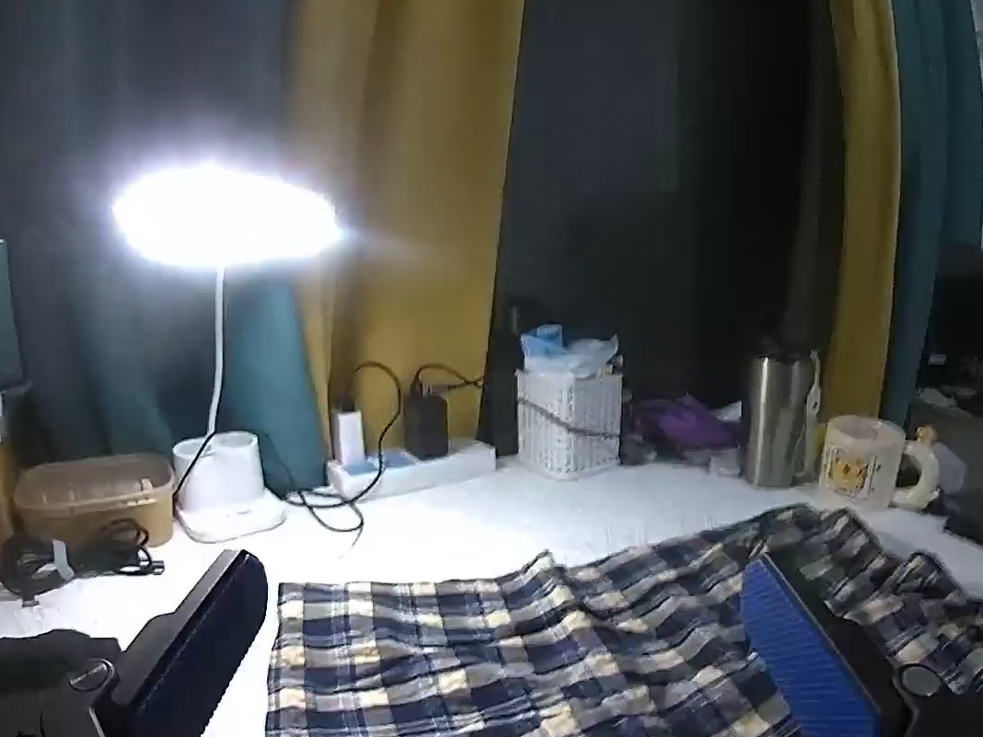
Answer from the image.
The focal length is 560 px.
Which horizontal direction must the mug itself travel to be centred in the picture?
left

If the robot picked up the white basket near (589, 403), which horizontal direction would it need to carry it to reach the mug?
right

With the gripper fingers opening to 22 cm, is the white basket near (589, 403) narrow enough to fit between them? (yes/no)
yes

